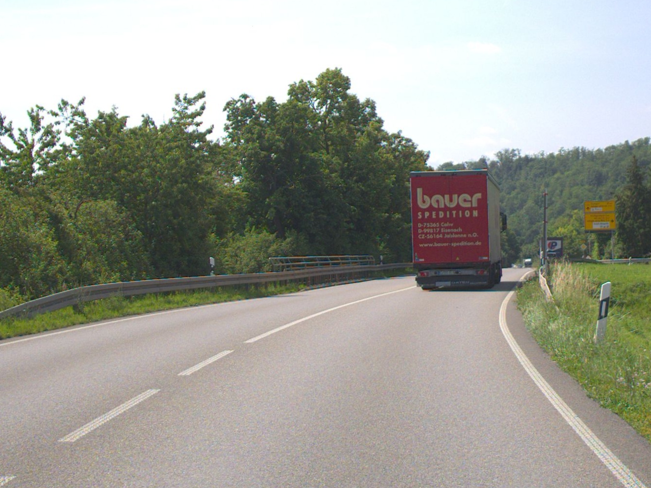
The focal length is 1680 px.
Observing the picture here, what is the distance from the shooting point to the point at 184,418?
1386cm

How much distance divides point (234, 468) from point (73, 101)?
4682cm

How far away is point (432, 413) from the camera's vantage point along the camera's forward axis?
14186mm

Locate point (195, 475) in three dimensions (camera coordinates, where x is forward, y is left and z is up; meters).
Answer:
(10.51, 0.81, -1.43)

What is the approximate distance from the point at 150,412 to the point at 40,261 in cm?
2603

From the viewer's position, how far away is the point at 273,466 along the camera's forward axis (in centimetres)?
1099

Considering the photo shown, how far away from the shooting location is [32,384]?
1725 cm

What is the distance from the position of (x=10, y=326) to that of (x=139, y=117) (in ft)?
105

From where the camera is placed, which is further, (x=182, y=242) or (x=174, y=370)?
(x=182, y=242)

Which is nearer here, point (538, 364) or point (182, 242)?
point (538, 364)

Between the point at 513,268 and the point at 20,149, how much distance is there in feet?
64.7

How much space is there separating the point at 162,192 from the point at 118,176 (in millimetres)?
2226

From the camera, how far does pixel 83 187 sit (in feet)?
180

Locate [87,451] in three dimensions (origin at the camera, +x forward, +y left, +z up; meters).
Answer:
(11.72, 1.66, -1.43)

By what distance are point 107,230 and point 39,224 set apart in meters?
7.70

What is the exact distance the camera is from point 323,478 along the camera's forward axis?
10.4 m

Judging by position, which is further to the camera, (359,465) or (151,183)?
(151,183)

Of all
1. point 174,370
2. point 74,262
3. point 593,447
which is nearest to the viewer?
point 593,447

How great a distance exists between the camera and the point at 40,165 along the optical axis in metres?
56.5

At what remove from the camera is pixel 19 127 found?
189 feet

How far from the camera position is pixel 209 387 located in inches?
655

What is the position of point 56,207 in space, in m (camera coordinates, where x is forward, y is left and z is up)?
(45.89, 7.31, 0.97)

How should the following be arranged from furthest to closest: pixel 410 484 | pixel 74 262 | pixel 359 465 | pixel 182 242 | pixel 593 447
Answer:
pixel 182 242, pixel 74 262, pixel 593 447, pixel 359 465, pixel 410 484
